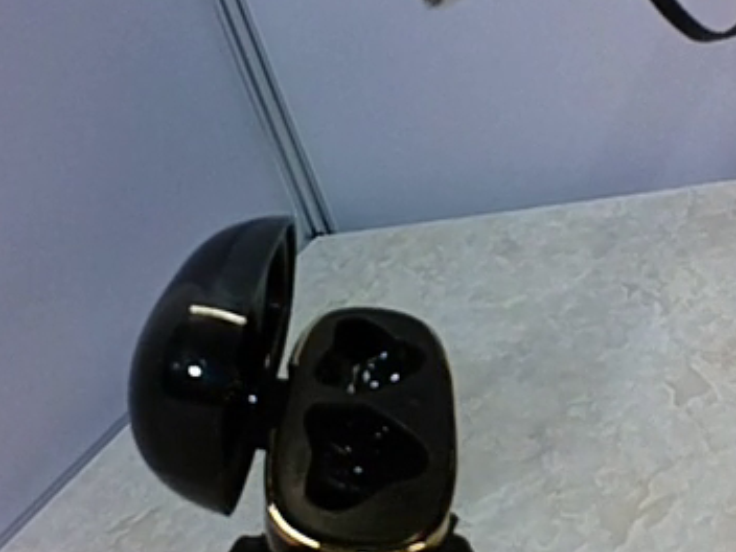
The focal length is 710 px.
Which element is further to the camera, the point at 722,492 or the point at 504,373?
the point at 504,373

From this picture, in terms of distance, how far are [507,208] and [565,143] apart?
4.84 inches

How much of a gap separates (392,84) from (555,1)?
0.240 m

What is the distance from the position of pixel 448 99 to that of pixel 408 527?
0.823 meters

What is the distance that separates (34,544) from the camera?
1.746ft

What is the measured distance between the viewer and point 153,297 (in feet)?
2.536

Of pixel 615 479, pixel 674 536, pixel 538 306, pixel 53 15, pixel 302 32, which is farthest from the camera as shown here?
pixel 302 32

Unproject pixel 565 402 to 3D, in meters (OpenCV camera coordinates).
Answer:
(0.140, 0.092, 0.492)

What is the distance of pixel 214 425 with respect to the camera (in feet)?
0.260

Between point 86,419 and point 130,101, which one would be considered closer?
point 86,419

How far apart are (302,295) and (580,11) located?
450 mm

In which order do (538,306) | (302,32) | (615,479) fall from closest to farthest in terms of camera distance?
(615,479), (538,306), (302,32)

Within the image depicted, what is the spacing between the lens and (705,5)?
2.167 feet

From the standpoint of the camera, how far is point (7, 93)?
0.620m

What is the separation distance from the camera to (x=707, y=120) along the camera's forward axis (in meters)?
0.727

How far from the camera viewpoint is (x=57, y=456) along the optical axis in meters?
0.643

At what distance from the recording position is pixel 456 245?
2.594ft

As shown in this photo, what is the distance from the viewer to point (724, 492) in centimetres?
36.4

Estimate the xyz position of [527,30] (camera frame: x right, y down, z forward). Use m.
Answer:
(0.185, -0.278, 0.766)

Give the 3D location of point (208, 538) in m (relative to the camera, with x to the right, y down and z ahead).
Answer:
(-0.114, 0.193, 0.489)

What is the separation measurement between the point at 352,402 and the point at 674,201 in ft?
2.258

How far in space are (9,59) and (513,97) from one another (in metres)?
0.566

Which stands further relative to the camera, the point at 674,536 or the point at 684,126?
the point at 684,126
